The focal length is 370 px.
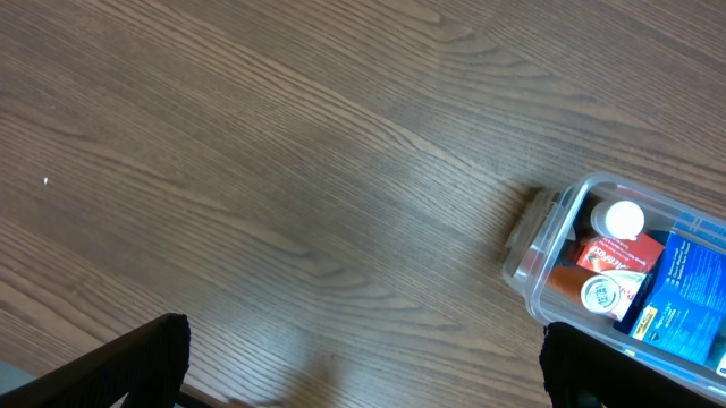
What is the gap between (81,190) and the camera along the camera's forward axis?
1.289 feet

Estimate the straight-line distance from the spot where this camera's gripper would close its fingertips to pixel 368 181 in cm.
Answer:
30.3

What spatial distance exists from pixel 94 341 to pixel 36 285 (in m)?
0.088

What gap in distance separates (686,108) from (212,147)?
0.507 meters

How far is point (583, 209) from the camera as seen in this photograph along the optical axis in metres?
0.334

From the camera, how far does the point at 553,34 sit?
38.6cm

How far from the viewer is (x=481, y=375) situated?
15.81 inches

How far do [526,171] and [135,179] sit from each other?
0.419 metres

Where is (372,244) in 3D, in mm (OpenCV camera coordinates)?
(8, 42, 395)

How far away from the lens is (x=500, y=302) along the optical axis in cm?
39.8

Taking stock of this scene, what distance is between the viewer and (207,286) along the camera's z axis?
39.7cm

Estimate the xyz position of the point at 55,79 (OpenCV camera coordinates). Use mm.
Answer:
(-330, -134, 388)

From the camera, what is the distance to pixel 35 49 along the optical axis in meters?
0.386

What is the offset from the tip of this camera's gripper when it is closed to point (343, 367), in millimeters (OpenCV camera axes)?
(-23, 144, 306)

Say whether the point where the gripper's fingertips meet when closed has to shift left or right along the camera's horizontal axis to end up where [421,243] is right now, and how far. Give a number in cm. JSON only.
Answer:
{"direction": "right", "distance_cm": 6.1}

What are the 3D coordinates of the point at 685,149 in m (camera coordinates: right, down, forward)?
(0.344, -0.061, 0.391)

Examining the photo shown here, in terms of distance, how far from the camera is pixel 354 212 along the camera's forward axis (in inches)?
15.51

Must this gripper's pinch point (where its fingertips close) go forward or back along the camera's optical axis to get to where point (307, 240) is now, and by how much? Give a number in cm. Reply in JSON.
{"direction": "forward", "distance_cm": 30.0}

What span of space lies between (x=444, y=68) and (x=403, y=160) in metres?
0.106

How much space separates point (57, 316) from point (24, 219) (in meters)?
0.112

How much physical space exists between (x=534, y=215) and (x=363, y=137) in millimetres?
190

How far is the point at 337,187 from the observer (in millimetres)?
393
